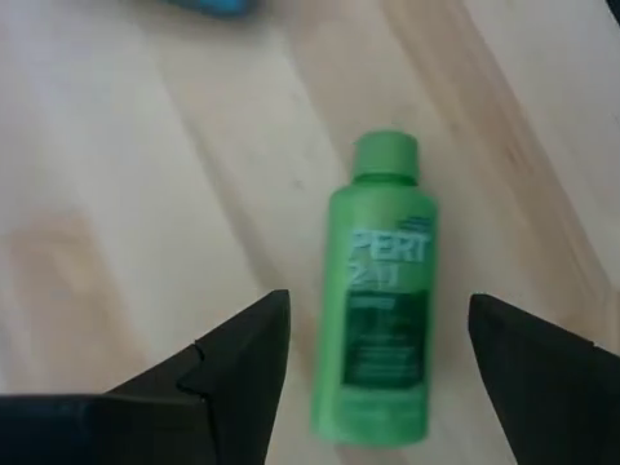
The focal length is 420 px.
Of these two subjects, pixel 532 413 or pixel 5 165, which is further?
pixel 5 165

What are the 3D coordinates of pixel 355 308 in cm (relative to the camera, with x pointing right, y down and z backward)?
(1.3, 2.2, -12.0)

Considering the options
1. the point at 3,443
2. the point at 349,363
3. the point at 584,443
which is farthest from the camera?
the point at 349,363

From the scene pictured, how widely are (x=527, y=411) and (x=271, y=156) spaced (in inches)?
4.20

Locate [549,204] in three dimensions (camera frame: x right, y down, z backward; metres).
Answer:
(0.091, -0.011, -0.152)

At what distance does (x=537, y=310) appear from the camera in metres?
0.145

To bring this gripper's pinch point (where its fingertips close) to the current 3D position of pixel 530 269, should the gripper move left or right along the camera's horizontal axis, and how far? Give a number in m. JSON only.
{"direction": "right", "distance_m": 0.062}

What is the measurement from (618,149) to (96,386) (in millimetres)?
207

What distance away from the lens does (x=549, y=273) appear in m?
0.148

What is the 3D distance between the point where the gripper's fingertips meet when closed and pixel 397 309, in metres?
0.013

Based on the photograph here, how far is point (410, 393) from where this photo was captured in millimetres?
118

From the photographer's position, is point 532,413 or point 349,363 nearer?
point 532,413

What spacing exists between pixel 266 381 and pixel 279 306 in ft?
0.059

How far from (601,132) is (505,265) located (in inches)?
2.80

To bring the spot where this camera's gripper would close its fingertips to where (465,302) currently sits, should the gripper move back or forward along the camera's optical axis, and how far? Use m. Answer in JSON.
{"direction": "forward", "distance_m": 0.037}

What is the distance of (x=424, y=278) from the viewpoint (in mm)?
123

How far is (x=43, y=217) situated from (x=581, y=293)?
0.186 meters

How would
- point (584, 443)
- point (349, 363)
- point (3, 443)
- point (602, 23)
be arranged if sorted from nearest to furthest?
point (3, 443) < point (584, 443) < point (349, 363) < point (602, 23)

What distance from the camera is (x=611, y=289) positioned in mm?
148

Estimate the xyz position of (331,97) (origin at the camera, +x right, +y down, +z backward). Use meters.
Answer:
(0.008, -0.049, -0.151)

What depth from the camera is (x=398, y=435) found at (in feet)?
0.386

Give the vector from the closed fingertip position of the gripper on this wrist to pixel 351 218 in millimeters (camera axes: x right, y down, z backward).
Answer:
(-6, -24, -15)

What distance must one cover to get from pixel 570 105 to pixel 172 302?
16.7 cm

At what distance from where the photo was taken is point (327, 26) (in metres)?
0.155

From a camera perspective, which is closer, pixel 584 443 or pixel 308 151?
pixel 584 443

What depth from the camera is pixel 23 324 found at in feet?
0.426

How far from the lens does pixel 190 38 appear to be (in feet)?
0.492
